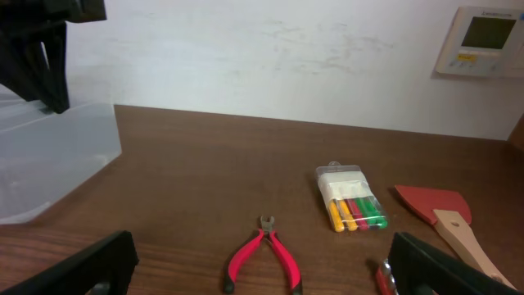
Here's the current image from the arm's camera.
The pliers — how far ahead of the fingertips along the approach axis? Roughly is fine.
Estimated 17 cm.
